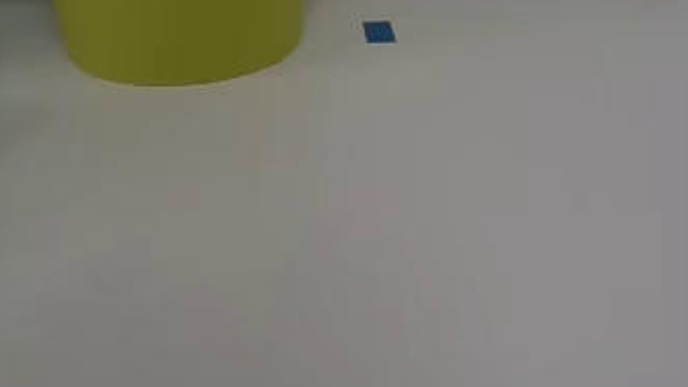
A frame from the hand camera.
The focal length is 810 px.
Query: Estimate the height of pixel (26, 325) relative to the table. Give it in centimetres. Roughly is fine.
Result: 0cm
